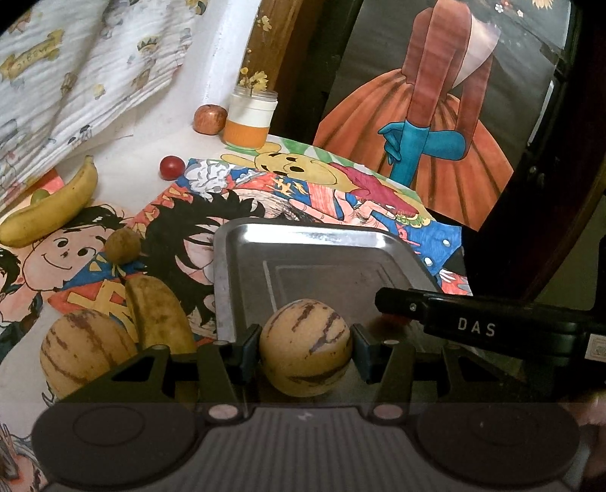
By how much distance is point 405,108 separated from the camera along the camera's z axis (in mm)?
636

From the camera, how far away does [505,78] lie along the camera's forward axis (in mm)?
508

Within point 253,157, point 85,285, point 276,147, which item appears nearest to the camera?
point 85,285

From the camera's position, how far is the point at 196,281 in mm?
199

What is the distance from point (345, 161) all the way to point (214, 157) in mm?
265

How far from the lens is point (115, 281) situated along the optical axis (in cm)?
16.9

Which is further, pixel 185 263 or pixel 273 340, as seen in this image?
pixel 185 263

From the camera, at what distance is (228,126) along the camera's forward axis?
0.436m

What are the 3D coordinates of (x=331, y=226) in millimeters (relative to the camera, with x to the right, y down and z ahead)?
(26, -37, 288)

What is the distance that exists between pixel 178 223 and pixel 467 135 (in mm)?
768

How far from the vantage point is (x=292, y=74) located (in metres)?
0.564

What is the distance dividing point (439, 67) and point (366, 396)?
0.780 meters

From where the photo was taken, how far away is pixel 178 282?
193 millimetres

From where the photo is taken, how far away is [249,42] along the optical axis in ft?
1.372

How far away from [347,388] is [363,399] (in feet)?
0.041

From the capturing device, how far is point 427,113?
2.072 feet

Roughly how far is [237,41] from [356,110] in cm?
36.8

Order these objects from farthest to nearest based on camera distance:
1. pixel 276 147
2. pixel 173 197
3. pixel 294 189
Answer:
pixel 276 147 > pixel 294 189 > pixel 173 197

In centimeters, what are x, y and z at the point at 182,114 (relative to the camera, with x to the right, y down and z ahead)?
(-23.2, -27.9, 44.0)

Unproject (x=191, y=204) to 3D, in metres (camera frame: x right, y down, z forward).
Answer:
(-0.122, -0.062, 0.277)

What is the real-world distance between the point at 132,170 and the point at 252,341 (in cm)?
30.5

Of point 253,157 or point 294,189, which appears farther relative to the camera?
point 253,157
